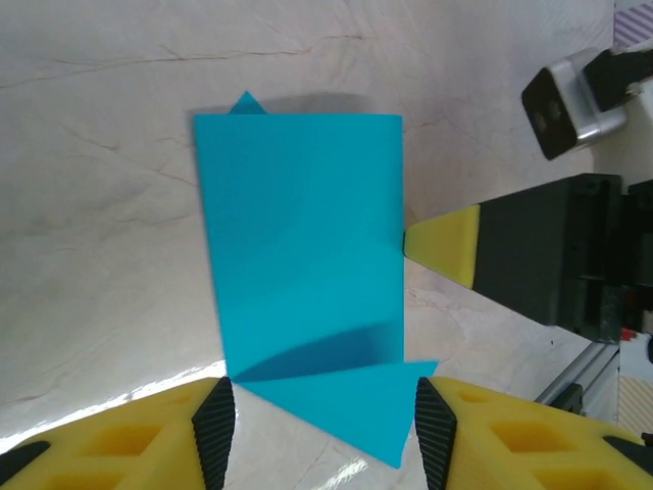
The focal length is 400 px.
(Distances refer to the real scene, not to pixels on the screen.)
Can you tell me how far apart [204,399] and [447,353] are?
0.718ft

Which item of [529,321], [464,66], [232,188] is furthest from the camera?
[529,321]

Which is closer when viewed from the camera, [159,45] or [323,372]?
[159,45]

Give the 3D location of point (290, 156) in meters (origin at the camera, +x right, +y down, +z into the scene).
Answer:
(-0.013, -0.037, 0.165)

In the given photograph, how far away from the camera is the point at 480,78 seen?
0.28m

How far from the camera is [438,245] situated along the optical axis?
178 mm

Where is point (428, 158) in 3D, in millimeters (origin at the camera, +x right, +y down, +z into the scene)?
(64, -52, 238)

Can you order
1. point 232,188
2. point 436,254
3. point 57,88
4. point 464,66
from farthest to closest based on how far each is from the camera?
point 464,66, point 436,254, point 232,188, point 57,88

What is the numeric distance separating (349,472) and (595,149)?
0.20m

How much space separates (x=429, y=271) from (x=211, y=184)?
0.15 meters

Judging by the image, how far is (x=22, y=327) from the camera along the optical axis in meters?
0.11

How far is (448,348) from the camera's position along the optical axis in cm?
26.5

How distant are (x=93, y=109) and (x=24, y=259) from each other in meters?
0.05

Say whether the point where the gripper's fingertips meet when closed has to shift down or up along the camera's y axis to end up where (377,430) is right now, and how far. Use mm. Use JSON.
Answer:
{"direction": "down", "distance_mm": 58}

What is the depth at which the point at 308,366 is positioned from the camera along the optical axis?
0.580 feet

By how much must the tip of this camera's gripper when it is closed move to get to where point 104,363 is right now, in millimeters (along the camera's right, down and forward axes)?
(-69, 2, 32)

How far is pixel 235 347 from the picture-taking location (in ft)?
0.51

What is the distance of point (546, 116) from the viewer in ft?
0.68

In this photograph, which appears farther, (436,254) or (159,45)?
(436,254)

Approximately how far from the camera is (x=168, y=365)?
0.14 meters

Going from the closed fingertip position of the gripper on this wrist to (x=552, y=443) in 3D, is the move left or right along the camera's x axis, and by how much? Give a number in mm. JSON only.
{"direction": "right", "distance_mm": 37}

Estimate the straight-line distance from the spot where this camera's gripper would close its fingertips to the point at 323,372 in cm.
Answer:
9.0

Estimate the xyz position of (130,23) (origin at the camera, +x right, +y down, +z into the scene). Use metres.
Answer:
(-0.060, -0.070, 0.125)

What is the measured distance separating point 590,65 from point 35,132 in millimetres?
216

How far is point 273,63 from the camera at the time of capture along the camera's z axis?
16.2 cm

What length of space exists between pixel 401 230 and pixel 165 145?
0.12 m

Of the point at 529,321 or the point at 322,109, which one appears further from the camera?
the point at 529,321
